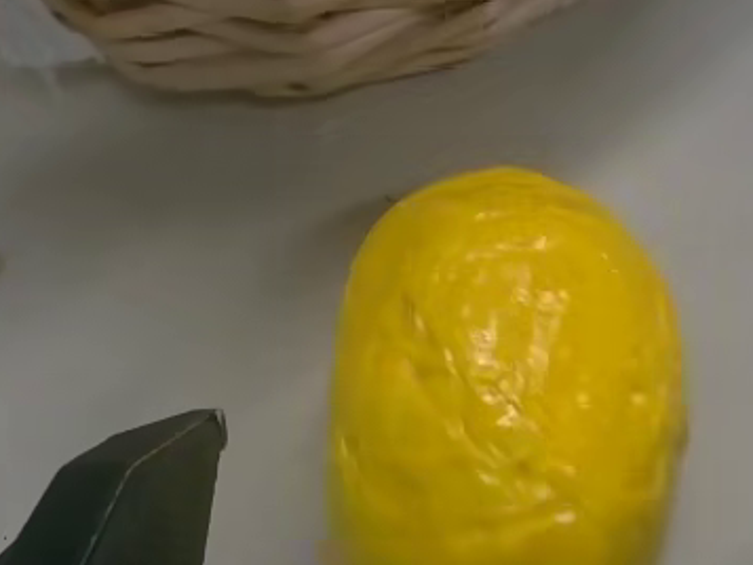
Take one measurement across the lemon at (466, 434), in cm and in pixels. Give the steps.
Actual size ≈ 4.3 cm
Edges: (331, 426), (682, 449)
Size in the image = √((682 − 331)² + (449 − 426)²) = 352 px
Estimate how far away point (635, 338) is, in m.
0.100
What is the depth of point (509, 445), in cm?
9.1
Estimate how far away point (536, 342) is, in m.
0.097
